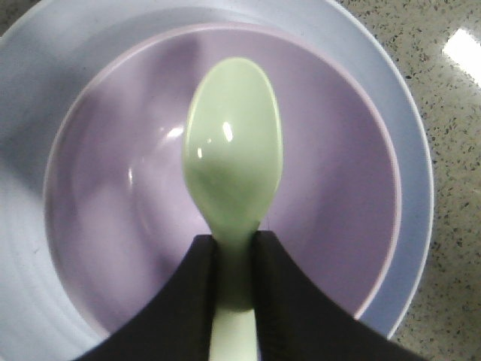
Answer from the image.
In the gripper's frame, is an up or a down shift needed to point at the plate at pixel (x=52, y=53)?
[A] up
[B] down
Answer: A
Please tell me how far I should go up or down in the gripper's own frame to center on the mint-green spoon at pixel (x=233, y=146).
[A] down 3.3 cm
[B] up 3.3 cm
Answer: B
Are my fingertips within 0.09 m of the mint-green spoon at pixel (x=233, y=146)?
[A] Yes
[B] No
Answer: A
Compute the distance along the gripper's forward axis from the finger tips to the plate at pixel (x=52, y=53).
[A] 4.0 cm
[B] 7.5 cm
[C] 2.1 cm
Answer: B
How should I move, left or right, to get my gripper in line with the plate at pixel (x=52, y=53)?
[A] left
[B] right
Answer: A
